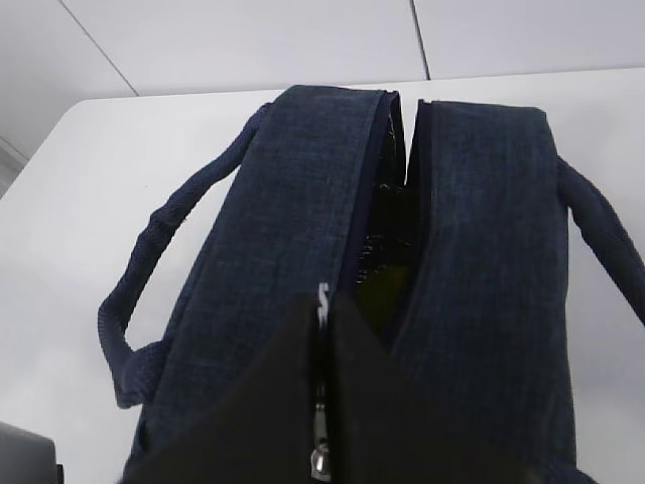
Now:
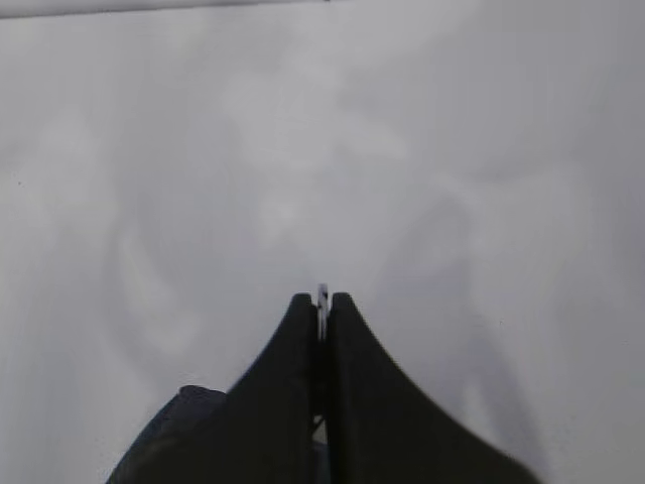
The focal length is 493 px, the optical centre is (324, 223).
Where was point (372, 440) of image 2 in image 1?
on the gripper
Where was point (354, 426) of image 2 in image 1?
on the gripper
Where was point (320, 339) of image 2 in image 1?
on the gripper
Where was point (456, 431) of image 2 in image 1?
on the gripper
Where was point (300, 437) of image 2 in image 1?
on the gripper
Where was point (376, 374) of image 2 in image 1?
on the gripper
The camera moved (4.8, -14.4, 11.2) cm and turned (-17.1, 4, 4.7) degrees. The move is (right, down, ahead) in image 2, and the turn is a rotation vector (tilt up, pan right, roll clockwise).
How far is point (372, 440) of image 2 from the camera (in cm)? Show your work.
Same point in image 1: it moves with the camera, so can't triangulate
Depth ≈ 6.4 cm
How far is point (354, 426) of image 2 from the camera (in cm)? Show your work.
Same point in image 1: it moves with the camera, so can't triangulate
Depth ≈ 6.8 cm
